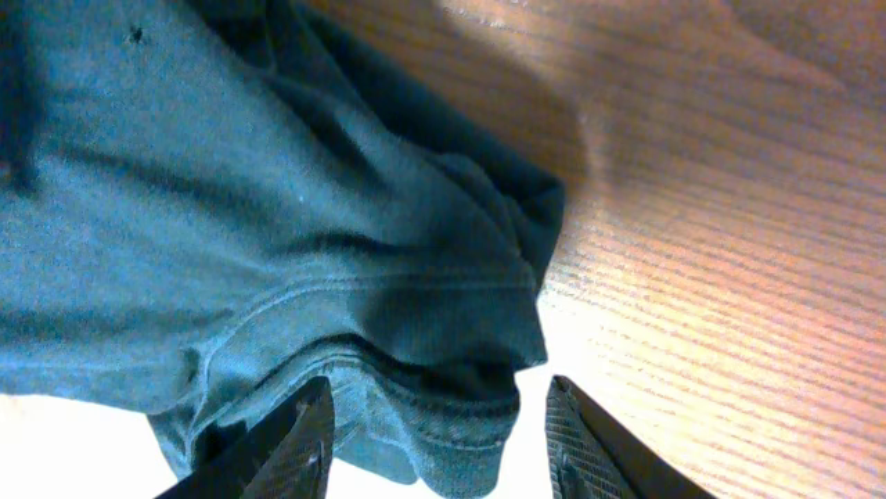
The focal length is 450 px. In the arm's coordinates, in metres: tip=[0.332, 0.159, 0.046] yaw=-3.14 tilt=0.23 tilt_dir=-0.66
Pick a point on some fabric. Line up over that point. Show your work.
Fabric: pixel (274, 229)
Where the gripper would land: (442, 397)
Gap right in the picture ≈ -0.048 m
Gap up in the picture ≈ 0.031 m
Picture right, in the arm's axes = (cos(yaw), sin(yaw)) = (cos(-3.14), sin(-3.14)) = (-1.000, -0.002)
Picture up, in the arm's axes = (-sin(yaw), cos(yaw)) = (0.002, -1.000)
Move = gap right × picture right + gap up × picture up = -0.048 × (-1.000, -0.002) + 0.031 × (0.002, -1.000) = (0.048, -0.031) m
Goal = tip + move = (0.332, 0.159) + (0.048, -0.031) = (0.380, 0.128) m
Distance to move = √(0.048² + (-0.031)²) = 0.057 m
Lined up already (within 0.02 m)? 0.057 ≥ 0.02, so no
